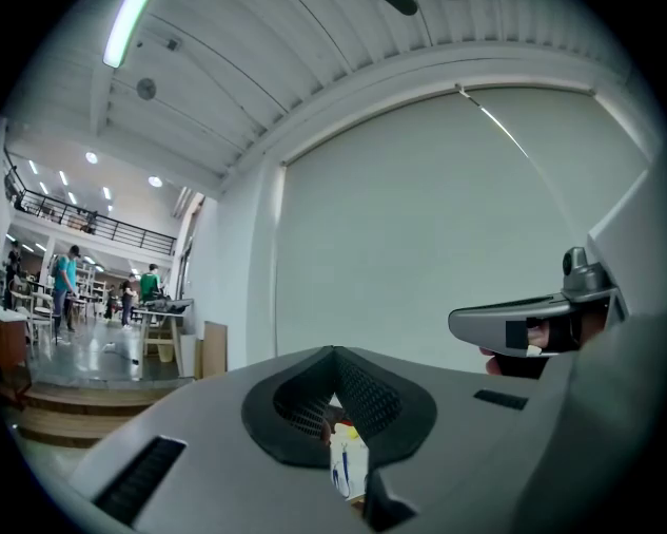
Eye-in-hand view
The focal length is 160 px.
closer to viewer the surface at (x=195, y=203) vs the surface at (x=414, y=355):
surface at (x=414, y=355)
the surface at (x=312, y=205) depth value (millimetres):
1151
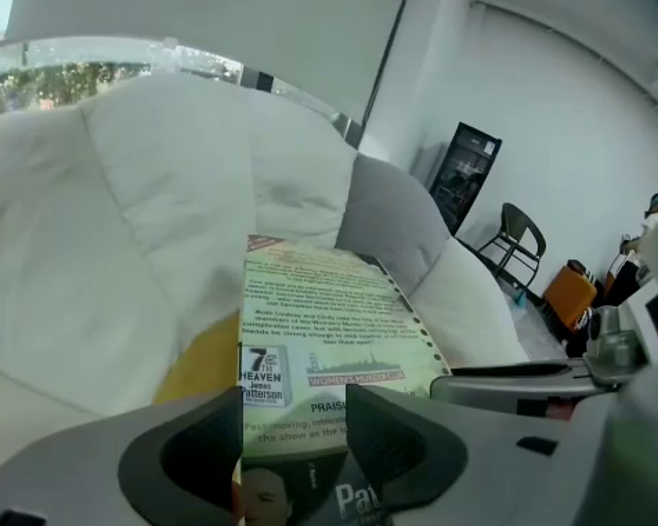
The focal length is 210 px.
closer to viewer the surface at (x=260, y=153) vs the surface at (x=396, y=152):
surface at (x=260, y=153)
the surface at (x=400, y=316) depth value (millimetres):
160
